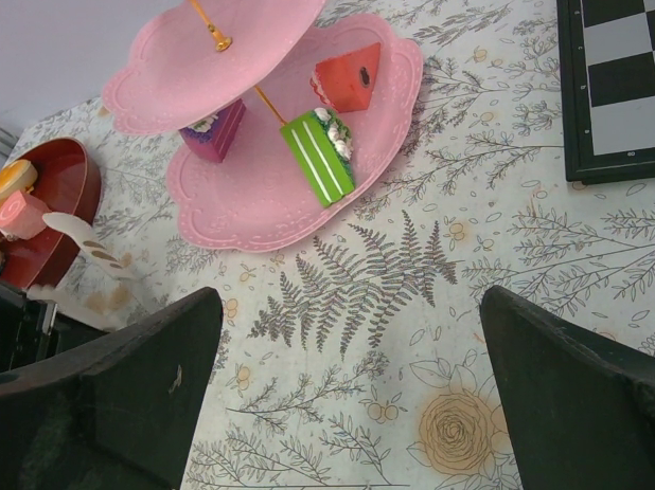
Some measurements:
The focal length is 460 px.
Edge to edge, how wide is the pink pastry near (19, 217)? About 0.059 metres.
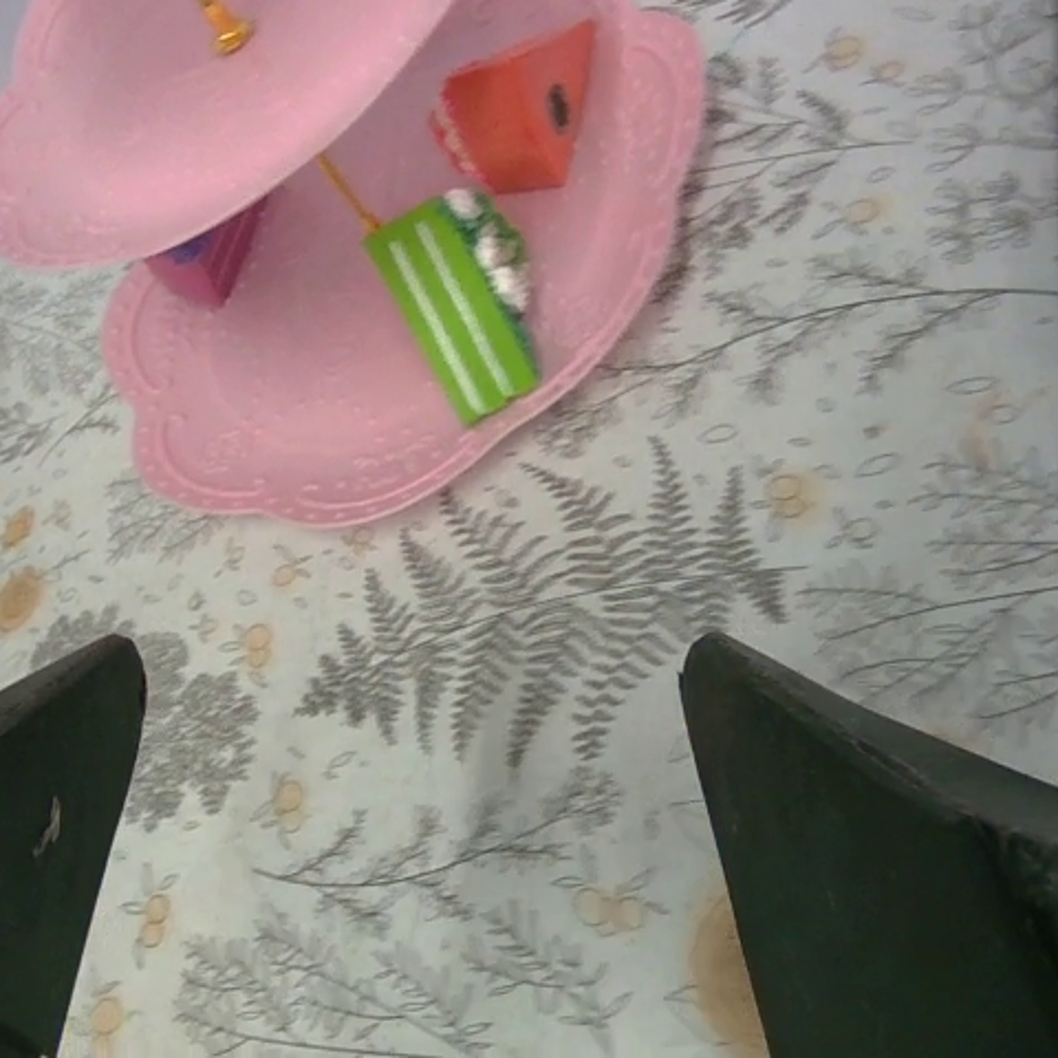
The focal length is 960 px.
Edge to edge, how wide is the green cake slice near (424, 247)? About 0.039 metres.
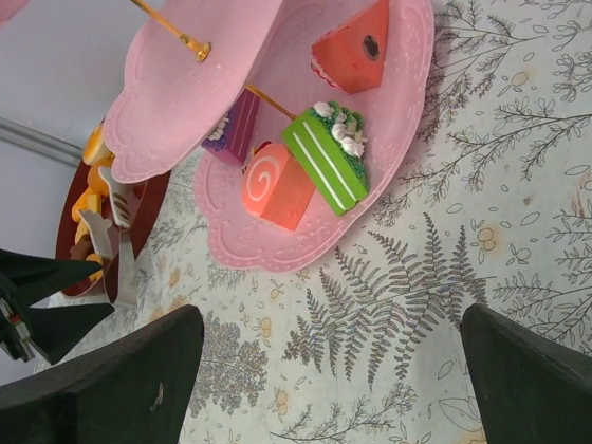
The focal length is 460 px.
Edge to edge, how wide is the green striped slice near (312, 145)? About 0.028 metres.
